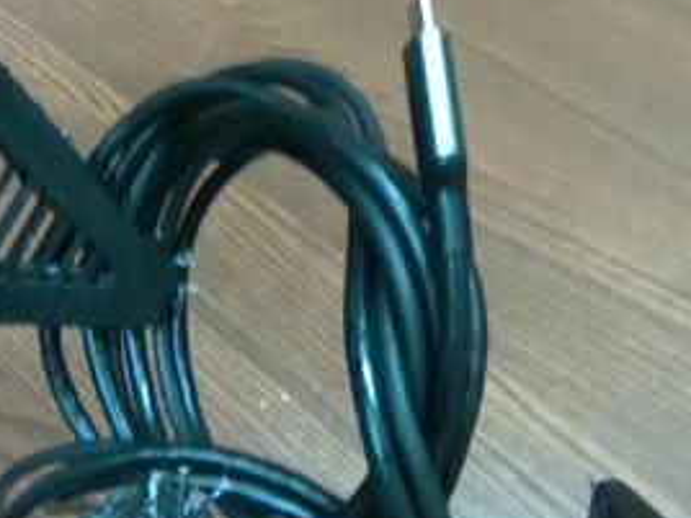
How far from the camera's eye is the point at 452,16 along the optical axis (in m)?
0.61

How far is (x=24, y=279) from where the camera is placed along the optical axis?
0.18 metres

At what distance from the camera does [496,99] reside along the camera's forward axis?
0.56 m

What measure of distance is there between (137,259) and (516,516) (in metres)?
0.26

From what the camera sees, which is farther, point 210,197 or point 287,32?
point 287,32

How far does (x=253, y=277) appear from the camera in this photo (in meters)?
0.45

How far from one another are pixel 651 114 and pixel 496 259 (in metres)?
0.18

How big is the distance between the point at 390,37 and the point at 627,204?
0.21 metres

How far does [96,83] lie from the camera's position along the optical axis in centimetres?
53.7

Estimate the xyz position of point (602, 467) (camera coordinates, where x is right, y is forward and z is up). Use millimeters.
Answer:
(124, 400, -100)

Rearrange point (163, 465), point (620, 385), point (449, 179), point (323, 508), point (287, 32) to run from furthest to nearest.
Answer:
point (287, 32), point (620, 385), point (163, 465), point (323, 508), point (449, 179)

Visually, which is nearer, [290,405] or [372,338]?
[372,338]

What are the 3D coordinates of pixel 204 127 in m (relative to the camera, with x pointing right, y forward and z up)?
(-0.031, 0.188, 0.030)

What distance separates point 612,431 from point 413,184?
0.30 meters

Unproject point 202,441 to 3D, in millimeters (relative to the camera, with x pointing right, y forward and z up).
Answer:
(-32, 192, -41)

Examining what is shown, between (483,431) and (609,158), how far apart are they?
8.66 inches

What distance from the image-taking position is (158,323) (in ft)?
0.65

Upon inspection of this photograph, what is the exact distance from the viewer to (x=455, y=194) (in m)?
0.14

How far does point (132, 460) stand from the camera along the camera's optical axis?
191mm

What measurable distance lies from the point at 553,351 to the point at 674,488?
0.09m

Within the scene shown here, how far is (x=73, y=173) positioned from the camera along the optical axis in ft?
0.58

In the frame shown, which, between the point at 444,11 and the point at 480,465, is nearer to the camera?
the point at 480,465

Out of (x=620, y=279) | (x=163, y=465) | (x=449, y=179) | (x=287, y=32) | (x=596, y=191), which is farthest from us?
(x=287, y=32)
